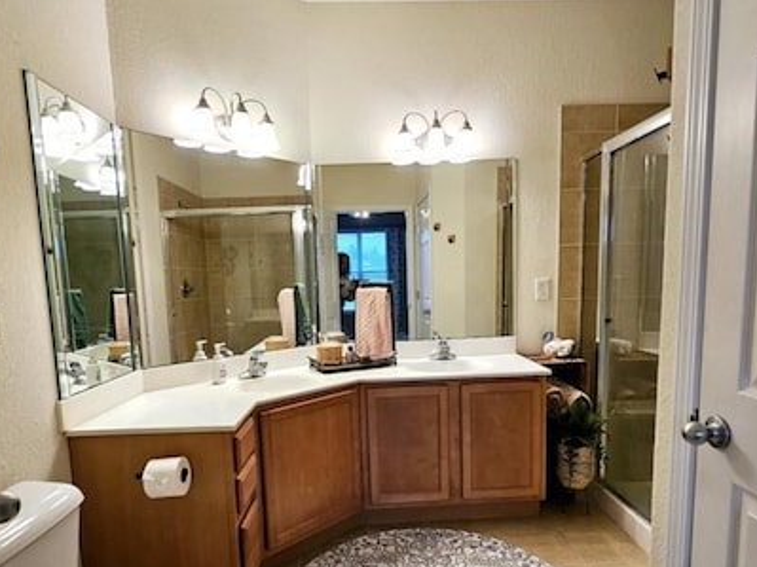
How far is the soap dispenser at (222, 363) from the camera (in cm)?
227.8
